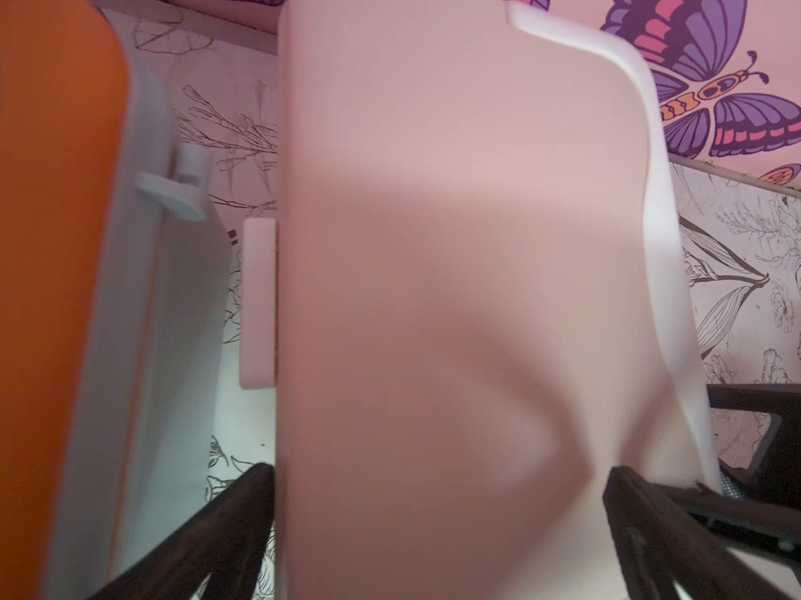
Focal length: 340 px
jaw alignment to the blue-grey kit at pixel (47, 260) ... 80 millimetres to the left, 63 millimetres up
